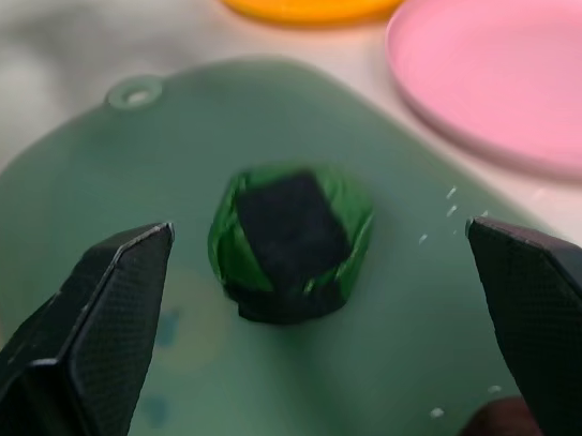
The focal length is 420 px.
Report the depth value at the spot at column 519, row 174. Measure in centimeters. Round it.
Approx. 21 centimeters.
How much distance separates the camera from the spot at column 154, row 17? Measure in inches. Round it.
Approx. 13 inches.
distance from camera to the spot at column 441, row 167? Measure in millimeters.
Approx. 212 millimeters.
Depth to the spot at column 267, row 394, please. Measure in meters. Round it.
Approx. 0.15 meters.
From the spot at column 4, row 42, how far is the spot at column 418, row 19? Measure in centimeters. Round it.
Approx. 32 centimeters.
